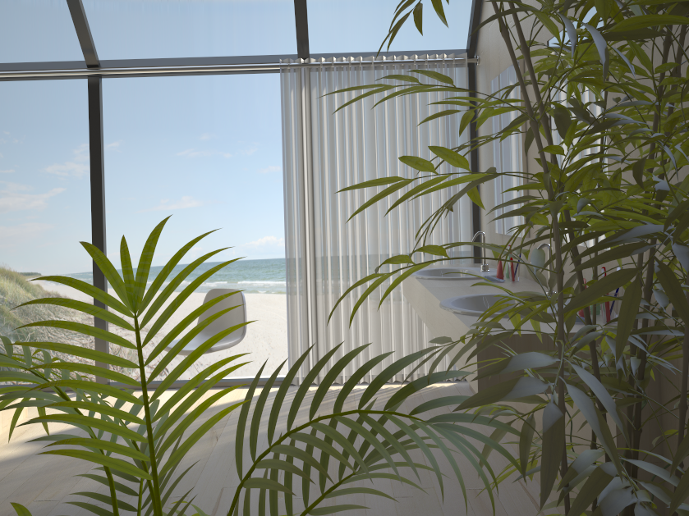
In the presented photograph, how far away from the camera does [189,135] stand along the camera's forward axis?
1468cm

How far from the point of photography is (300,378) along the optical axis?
4.68m

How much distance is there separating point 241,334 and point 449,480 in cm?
165

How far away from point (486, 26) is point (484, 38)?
8 cm

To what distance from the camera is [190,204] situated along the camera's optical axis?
48.5 feet

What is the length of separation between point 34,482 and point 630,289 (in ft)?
10.2

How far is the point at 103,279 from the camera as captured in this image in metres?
4.73

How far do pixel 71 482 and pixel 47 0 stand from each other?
505 inches

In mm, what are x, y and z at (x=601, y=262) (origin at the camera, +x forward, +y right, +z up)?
(772, 270, -4)

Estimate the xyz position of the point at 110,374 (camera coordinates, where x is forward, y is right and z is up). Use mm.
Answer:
(885, -282, -140)

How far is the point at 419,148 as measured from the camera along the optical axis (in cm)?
458

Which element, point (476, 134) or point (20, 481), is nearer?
point (20, 481)

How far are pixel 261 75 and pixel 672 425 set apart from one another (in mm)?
13585

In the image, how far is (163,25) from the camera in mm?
14421

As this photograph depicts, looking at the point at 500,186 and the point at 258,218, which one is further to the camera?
the point at 258,218

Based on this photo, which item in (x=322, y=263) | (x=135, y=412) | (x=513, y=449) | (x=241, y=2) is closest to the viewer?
(x=135, y=412)

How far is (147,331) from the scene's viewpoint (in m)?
14.8

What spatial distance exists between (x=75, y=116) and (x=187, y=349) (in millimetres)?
11286

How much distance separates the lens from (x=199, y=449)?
3.58 metres

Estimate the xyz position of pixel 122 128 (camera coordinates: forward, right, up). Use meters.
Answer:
(14.35, -4.45, 2.60)

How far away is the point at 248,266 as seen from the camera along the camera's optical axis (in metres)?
15.0

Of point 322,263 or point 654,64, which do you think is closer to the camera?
point 654,64

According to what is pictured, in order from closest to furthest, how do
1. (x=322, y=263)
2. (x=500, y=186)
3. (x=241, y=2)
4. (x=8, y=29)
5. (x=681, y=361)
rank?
(x=681, y=361) → (x=500, y=186) → (x=322, y=263) → (x=8, y=29) → (x=241, y=2)
